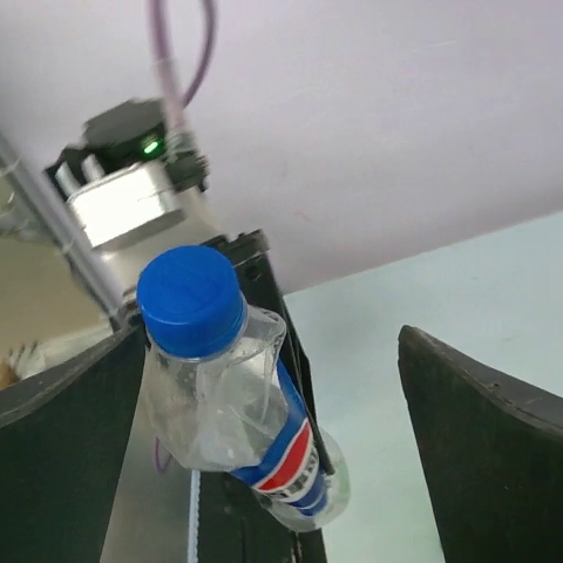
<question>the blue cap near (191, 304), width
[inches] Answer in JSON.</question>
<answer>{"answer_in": 1.1}</answer>
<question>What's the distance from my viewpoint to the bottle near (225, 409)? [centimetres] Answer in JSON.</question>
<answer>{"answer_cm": 15.9}</answer>
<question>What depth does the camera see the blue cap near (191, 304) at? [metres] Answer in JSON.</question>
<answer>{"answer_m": 0.129}</answer>
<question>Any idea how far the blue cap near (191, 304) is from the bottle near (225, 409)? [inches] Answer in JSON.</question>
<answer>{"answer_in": 1.9}</answer>
